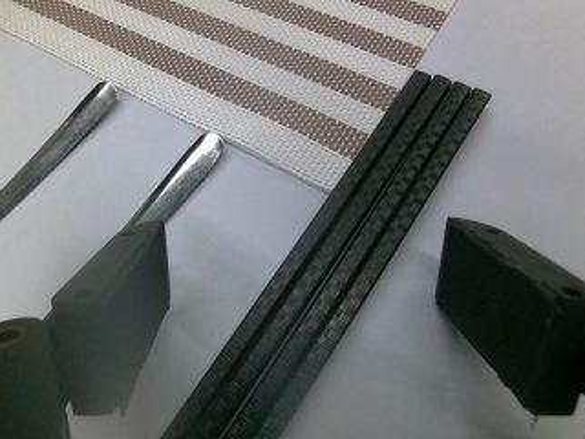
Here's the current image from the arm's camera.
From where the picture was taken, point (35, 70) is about 14.8 cm away.
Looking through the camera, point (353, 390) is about 9.6 cm away.
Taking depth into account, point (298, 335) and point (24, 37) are 16.3 cm apart.
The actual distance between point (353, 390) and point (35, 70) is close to 16.0 cm.
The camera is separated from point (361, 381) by 9.7 cm.
